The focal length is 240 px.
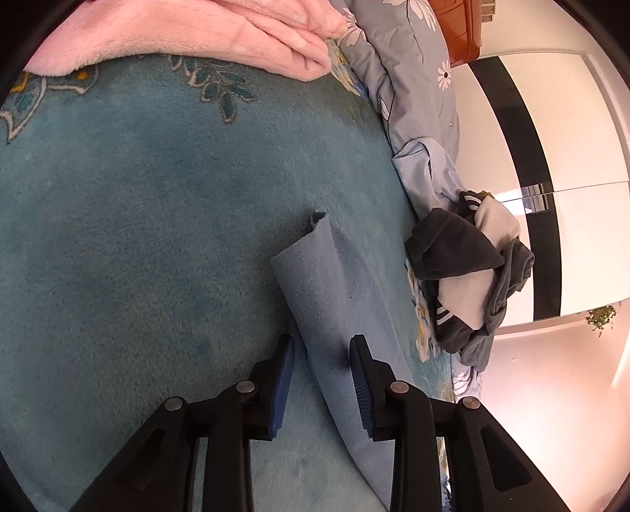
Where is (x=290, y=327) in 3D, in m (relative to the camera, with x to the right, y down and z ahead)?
(-0.015, 0.027, 0.129)

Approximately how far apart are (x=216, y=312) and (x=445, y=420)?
0.321ft

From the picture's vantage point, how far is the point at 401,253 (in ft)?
1.05

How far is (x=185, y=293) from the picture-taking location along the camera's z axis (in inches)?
3.33

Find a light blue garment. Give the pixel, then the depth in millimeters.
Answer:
(326, 299), 127 millimeters

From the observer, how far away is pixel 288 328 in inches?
5.02

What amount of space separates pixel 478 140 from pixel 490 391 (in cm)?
291.0

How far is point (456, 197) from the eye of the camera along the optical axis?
0.39 m

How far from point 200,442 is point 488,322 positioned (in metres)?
0.47

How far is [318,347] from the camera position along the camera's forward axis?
12.5cm

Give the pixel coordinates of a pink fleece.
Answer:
(189, 35)

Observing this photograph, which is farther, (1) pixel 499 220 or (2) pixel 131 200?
(1) pixel 499 220

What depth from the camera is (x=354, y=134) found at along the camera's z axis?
0.26 metres

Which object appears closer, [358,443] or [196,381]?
[196,381]

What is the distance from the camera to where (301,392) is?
0.13 meters

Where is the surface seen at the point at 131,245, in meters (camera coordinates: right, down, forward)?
(-0.068, -0.012, 0.068)

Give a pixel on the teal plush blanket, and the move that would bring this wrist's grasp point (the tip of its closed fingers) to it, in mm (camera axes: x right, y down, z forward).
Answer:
(138, 220), offset (-68, -56, -59)

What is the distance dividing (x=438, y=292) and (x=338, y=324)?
0.31m

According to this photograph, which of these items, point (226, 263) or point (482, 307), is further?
point (482, 307)

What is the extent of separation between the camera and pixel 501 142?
3.493ft
